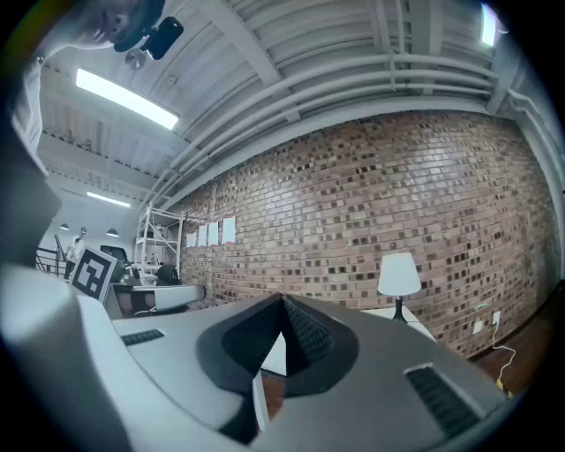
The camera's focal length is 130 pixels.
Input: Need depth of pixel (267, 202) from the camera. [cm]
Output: Approximately 123 cm
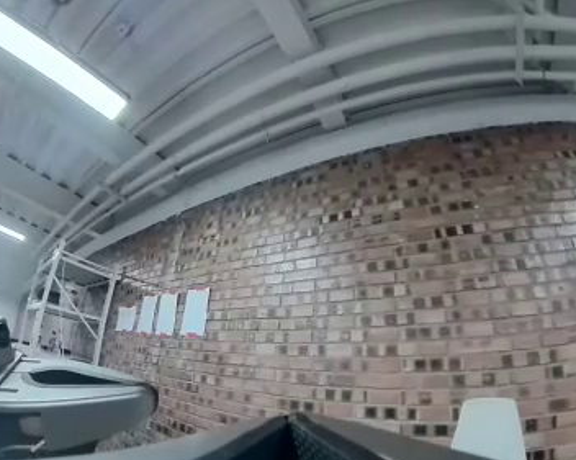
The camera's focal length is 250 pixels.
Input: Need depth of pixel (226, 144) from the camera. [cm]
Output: Approximately 169 cm
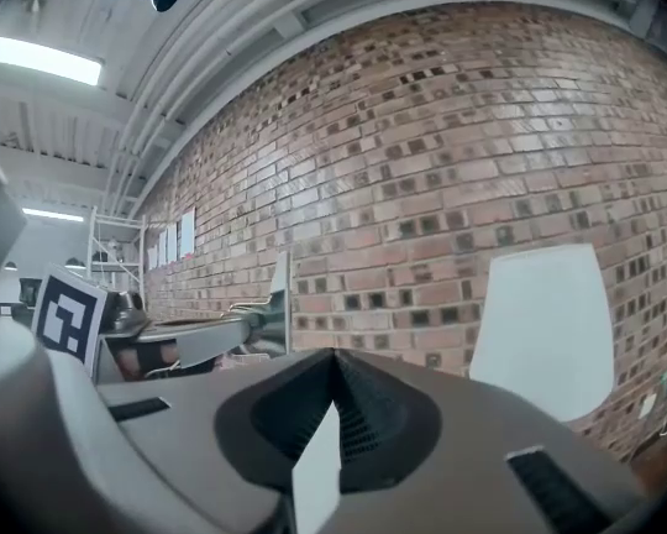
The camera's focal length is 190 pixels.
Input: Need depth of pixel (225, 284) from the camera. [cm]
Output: Approximately 78 cm
